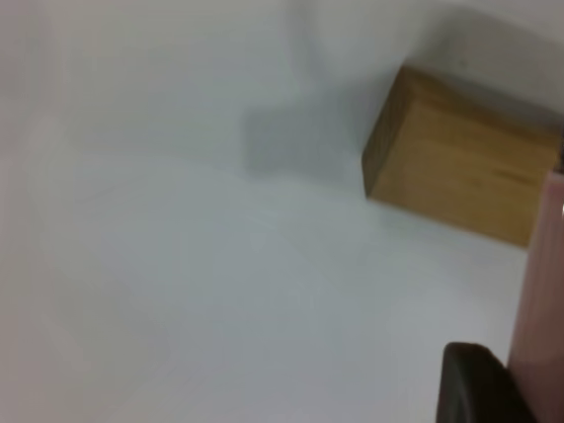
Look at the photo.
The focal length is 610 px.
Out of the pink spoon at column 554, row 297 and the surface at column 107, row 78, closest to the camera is the pink spoon at column 554, row 297.
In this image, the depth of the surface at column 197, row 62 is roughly 19.9 centimeters.
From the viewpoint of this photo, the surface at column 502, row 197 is 17.6 centimeters away.
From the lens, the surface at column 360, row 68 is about 19.7 centimeters away.
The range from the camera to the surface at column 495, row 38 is 18.8 centimeters.
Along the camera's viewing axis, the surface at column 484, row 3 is 18.4 centimeters out.
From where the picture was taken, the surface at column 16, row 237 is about 23.7 centimeters away.
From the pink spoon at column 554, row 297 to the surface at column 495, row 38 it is 9.8 centimeters.
